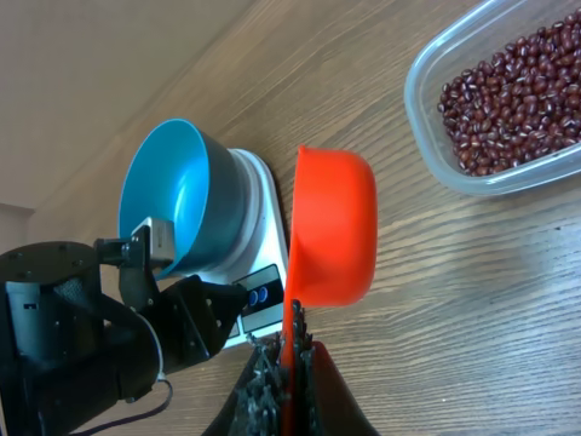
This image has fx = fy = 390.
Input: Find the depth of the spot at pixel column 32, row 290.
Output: The camera is 222 millimetres from the spot at pixel column 32, row 290.
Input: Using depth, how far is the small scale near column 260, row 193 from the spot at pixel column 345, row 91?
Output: 136 millimetres or so.
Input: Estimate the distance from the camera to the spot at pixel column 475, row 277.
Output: That's 284 millimetres.
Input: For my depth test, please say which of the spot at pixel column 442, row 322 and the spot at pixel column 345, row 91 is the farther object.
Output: It's the spot at pixel column 345, row 91.
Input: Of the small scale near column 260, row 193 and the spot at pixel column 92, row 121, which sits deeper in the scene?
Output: the spot at pixel column 92, row 121
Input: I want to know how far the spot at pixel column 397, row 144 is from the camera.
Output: It's 346 millimetres away.
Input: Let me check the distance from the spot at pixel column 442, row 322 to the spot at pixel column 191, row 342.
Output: My estimate is 195 millimetres.
